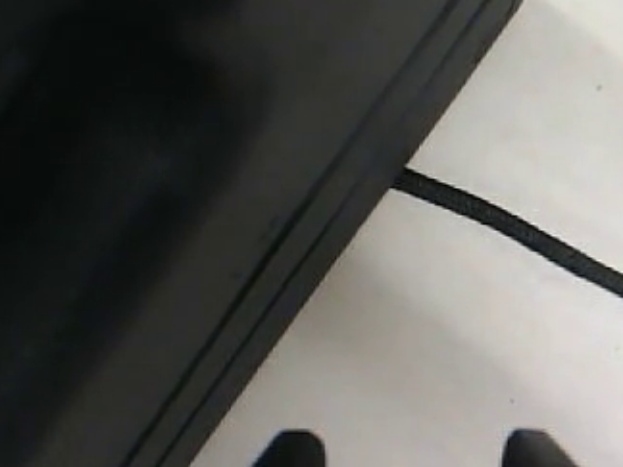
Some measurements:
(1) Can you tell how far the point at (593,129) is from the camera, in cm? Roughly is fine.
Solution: roughly 31 cm
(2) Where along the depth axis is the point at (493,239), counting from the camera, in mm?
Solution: roughly 308 mm
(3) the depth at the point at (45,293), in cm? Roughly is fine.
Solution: roughly 13 cm
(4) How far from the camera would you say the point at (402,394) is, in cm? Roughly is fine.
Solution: roughly 31 cm
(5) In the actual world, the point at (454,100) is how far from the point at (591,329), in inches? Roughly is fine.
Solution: roughly 3 in
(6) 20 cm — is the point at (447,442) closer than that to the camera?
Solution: no
